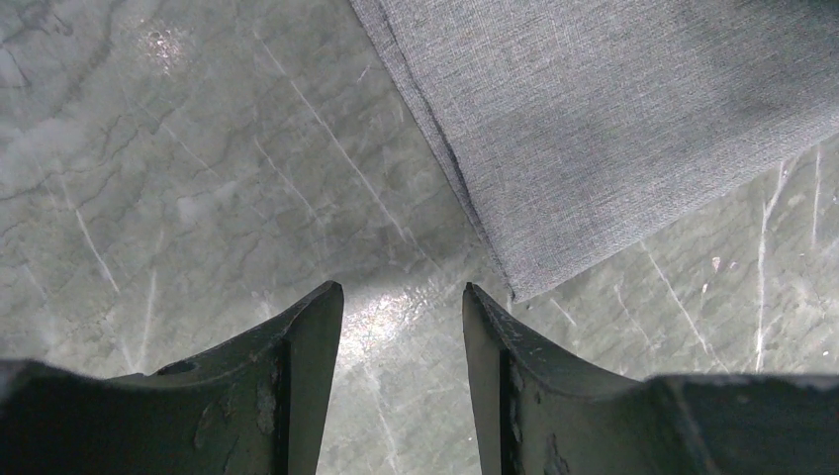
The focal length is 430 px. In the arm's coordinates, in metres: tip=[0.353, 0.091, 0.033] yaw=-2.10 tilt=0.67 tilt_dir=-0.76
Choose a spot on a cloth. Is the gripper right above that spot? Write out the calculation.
Cloth: at (604, 108)
Where the gripper would land: (393, 269)
Offset right in the image ≈ 0.086 m
Offset up in the image ≈ 0.063 m
Image right, in the arm's axes = (cos(yaw), sin(yaw)) = (cos(-2.10), sin(-2.10)) = (-0.505, -0.863)
Image up, in the arm's axes = (-sin(yaw), cos(yaw)) = (0.863, -0.505)
Move = offset right * image right + offset up * image up = 0.086 * (-0.505, -0.863) + 0.063 * (0.863, -0.505) = (0.011, -0.106) m
Goal = tip + move = (0.353, 0.091) + (0.011, -0.106) = (0.364, -0.015) m
Length of the move = sqrt(0.011^2 + (-0.106)^2) = 0.107 m
Lined up (within 0.02 m)? 0.107 >= 0.02, so no
